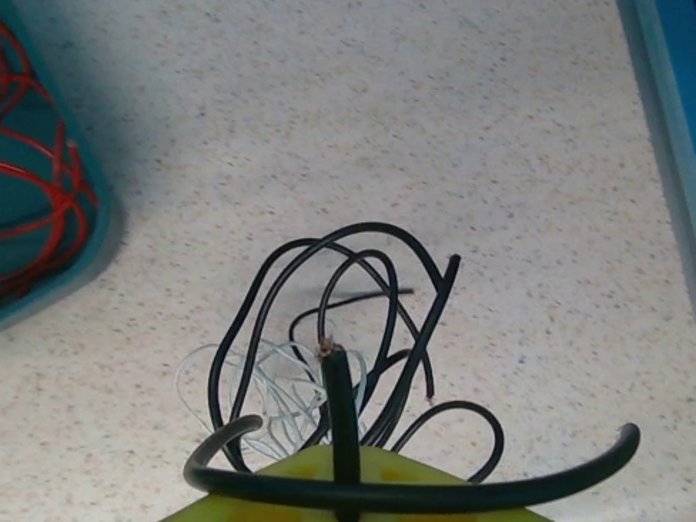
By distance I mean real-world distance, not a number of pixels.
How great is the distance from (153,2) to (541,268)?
1.063 ft

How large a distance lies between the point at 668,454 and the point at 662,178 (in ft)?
0.625

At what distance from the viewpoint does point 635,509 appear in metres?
0.363

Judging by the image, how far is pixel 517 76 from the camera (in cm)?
40.0

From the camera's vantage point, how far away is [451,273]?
1.212ft

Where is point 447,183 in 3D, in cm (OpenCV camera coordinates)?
(6.8, -5.3, 38.4)

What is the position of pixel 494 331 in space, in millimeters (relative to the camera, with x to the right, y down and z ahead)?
(97, 47, 372)

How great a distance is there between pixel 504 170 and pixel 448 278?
0.289 feet

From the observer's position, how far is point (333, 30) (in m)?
0.393

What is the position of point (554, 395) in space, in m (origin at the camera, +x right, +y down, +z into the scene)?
(0.137, 0.089, 0.369)

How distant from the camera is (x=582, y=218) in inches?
15.30

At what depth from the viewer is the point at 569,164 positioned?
39.4cm

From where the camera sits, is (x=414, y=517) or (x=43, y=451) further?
(x=43, y=451)

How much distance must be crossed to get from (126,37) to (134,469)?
0.285m

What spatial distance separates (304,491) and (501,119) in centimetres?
36.6

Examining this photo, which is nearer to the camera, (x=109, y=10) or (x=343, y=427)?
(x=343, y=427)

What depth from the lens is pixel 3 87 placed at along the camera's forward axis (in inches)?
14.17

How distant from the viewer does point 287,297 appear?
1.193ft

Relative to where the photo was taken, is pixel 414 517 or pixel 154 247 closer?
pixel 414 517

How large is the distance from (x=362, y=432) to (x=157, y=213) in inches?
7.67

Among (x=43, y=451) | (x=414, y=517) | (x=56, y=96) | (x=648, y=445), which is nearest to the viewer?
(x=414, y=517)

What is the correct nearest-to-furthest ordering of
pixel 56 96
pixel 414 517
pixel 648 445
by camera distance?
pixel 414 517, pixel 56 96, pixel 648 445

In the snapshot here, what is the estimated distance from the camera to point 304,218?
0.372 m
